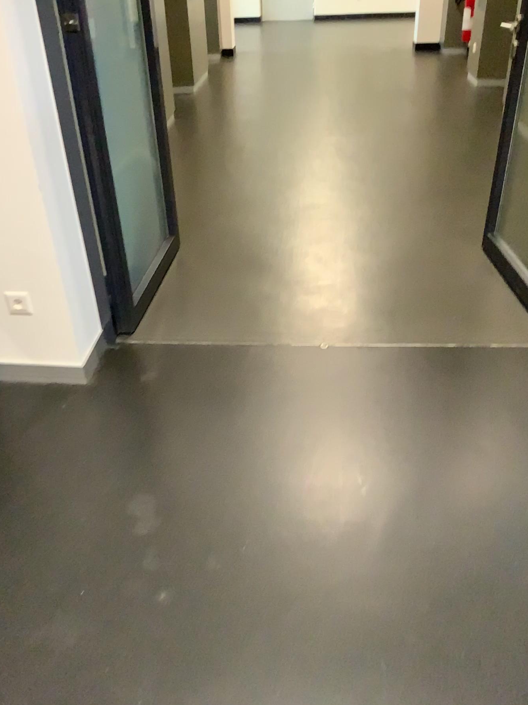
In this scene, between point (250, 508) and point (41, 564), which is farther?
point (250, 508)

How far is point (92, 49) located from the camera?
2.18 metres

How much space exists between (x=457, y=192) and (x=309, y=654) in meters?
3.18

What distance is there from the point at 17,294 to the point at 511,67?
235 cm

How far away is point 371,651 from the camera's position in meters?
1.49

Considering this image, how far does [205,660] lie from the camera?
148 centimetres

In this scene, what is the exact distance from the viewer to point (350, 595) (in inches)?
63.5

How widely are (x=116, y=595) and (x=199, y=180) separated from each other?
319 centimetres

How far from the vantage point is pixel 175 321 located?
9.10 ft

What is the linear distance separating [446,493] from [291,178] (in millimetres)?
2898

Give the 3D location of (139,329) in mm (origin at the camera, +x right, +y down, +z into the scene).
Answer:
(-537, -98, 2735)

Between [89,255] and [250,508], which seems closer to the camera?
[250,508]

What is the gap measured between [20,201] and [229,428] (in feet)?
3.33

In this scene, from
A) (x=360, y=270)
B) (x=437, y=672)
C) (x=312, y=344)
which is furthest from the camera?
(x=360, y=270)

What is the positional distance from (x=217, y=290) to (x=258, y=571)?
1570 millimetres

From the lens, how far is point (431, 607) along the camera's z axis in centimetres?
158

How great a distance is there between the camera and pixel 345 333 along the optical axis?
8.66 ft

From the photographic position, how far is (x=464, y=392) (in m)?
2.28

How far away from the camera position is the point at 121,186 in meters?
2.91

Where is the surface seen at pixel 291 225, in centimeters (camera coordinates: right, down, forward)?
(16, -72, 359)

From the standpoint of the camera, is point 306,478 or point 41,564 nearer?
point 41,564

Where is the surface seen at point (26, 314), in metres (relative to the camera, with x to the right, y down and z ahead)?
(-0.87, -0.14, 2.31)

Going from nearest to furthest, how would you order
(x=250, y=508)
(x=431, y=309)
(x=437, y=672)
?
(x=437, y=672)
(x=250, y=508)
(x=431, y=309)
